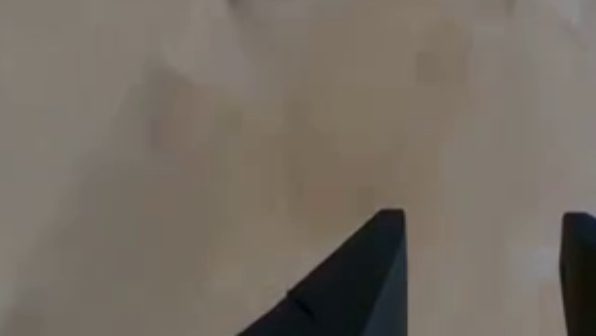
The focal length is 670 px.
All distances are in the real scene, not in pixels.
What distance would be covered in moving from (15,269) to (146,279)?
0.106 ft

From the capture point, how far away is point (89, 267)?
189 mm

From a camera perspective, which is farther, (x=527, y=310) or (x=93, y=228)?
(x=527, y=310)

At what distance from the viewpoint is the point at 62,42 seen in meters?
0.20

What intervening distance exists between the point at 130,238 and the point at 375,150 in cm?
9.5

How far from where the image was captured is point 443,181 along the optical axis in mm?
261

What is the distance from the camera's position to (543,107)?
0.31m

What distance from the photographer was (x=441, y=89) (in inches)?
10.91

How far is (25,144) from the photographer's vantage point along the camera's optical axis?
0.19 m

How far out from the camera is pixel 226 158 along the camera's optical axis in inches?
8.58

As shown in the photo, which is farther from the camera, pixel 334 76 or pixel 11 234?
pixel 334 76

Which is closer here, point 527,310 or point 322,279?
point 322,279

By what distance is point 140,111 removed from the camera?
0.687 ft

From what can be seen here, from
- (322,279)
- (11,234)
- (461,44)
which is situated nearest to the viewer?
(322,279)

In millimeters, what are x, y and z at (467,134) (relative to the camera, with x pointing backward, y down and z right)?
(-276, -14, 72)

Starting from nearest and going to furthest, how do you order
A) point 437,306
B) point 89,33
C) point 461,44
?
1. point 89,33
2. point 437,306
3. point 461,44

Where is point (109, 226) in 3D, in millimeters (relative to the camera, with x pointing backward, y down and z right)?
(-195, 16, -50)

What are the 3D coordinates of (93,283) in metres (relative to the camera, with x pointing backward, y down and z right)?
(-0.188, 0.030, -0.053)

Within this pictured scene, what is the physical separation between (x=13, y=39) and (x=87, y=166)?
4.1 cm

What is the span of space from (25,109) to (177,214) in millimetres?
50

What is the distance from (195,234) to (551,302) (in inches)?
6.06

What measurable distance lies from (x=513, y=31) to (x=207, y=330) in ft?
0.68

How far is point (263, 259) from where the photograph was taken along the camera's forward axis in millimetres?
213
